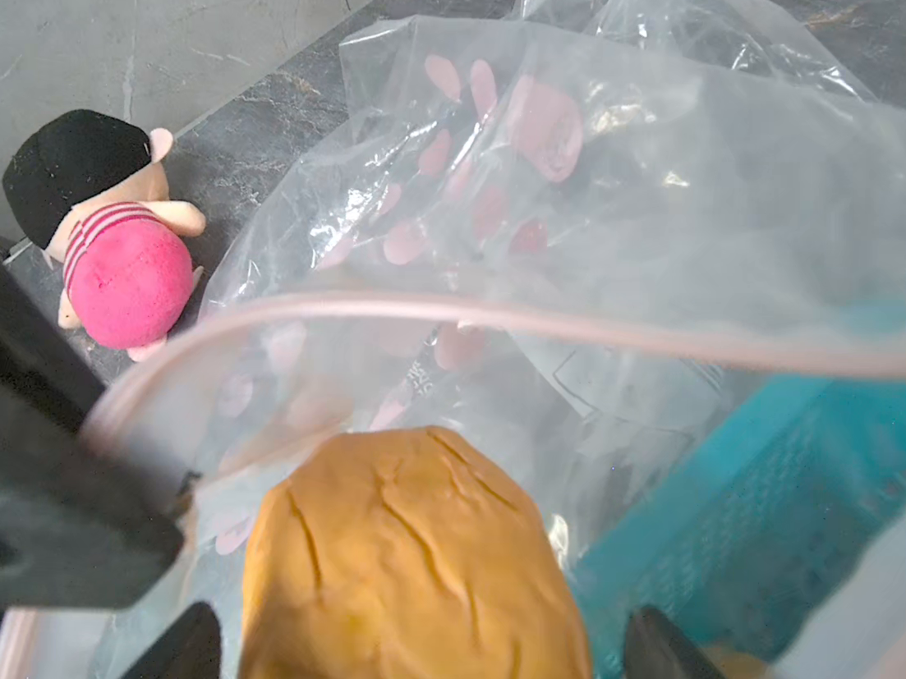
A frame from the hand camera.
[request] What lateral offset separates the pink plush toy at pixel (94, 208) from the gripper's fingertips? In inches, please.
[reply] 9.5 inches to the left
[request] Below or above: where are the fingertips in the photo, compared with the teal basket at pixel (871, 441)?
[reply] Below
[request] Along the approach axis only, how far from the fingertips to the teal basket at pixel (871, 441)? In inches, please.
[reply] About 4.4 inches
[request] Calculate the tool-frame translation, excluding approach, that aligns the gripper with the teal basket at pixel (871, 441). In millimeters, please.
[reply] 173 millimeters to the right, 51 millimeters down
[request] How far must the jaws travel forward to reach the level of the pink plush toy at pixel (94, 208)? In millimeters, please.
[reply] About 318 millimeters
